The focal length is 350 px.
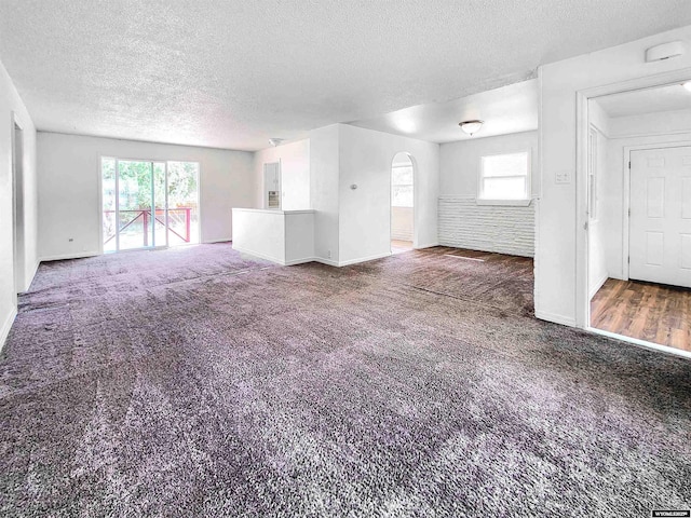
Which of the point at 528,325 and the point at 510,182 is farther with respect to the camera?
the point at 510,182

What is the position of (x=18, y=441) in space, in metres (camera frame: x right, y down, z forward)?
(-1.59, 0.89, 1.73)

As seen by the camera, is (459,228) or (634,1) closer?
(634,1)

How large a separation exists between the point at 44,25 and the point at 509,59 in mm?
3813

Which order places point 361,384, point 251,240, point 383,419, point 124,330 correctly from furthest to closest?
point 251,240 > point 124,330 > point 361,384 > point 383,419

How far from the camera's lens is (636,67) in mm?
2826

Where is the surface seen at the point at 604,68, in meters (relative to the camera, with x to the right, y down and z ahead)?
(2.18, -1.60, 2.98)

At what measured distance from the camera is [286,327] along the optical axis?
10.9 ft

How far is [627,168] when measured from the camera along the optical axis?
479cm

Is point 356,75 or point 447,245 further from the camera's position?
point 447,245

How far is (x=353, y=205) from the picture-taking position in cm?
641

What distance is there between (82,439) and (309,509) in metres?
1.23

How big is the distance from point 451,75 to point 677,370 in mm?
3178

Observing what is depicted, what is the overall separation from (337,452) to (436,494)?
475mm

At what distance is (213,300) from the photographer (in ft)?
13.8

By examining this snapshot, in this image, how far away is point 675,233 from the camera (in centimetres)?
457

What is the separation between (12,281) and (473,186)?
7823 mm

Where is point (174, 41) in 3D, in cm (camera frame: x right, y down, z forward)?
(-140, -178, 290)

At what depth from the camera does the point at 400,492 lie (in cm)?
143

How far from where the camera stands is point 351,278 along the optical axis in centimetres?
531

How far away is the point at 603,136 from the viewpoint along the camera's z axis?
453cm

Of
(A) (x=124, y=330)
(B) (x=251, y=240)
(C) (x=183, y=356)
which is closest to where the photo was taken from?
(C) (x=183, y=356)

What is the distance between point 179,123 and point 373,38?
436 centimetres
